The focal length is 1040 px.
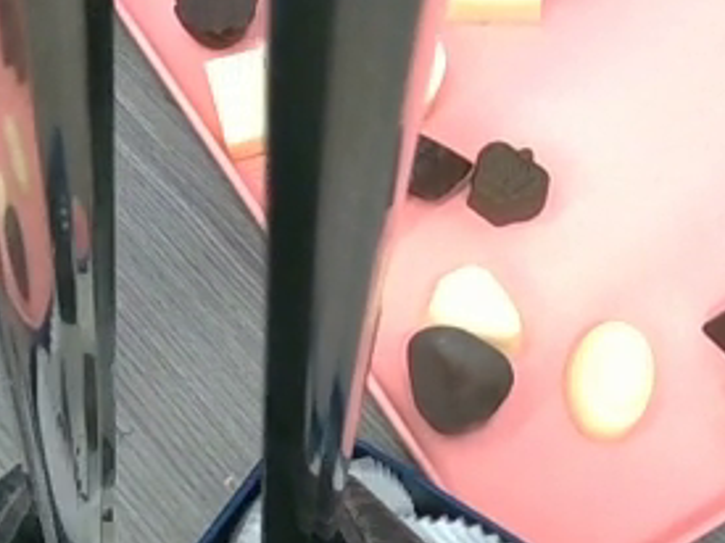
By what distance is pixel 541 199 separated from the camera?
36.0 cm

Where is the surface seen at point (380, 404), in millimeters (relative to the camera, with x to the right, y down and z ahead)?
(5, 42, 327)

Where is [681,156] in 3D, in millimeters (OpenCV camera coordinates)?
(108, -38, 378)

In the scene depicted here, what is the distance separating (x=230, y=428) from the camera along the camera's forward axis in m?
0.33

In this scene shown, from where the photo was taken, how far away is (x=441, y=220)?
14.33 inches

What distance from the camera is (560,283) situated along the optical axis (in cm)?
35.6

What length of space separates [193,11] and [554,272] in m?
0.16

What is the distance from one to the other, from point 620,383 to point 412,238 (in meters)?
0.08

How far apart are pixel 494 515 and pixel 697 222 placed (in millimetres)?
124

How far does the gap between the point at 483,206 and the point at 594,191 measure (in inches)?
1.58

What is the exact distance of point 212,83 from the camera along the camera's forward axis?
365 millimetres

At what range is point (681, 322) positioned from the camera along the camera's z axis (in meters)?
0.35

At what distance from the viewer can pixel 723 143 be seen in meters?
0.38

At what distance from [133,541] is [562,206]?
0.600 feet

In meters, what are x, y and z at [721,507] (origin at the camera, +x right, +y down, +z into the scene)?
(0.108, 0.072, 0.326)

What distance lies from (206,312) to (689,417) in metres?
0.16

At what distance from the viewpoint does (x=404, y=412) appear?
331 millimetres

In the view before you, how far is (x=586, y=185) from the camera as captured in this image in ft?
1.22
